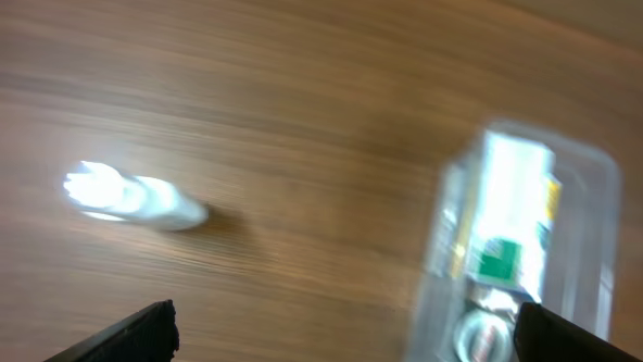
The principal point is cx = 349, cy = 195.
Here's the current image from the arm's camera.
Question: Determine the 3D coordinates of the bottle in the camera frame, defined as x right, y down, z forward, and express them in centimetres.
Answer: [-14.4, 0.0, 21.7]

